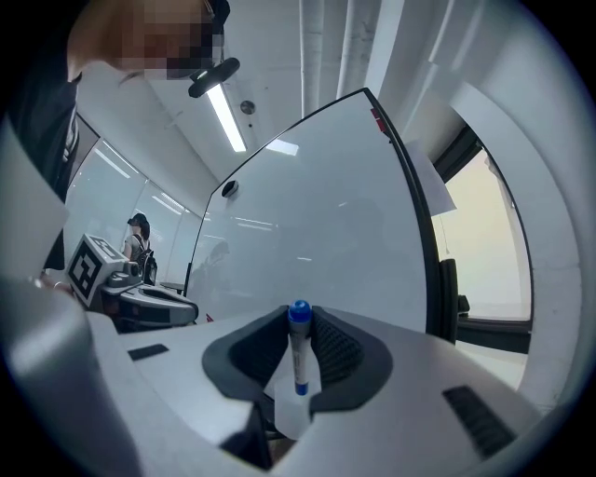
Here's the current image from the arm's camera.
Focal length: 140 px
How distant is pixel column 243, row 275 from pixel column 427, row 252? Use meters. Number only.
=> 0.438
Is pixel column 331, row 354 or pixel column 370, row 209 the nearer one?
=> pixel column 331, row 354
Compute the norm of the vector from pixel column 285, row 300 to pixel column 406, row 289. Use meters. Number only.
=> 0.224
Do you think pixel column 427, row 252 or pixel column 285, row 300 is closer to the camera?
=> pixel column 427, row 252
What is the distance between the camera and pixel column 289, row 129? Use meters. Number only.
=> 0.523
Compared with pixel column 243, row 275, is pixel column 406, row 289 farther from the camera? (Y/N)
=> N
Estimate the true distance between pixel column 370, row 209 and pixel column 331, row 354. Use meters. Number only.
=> 0.222
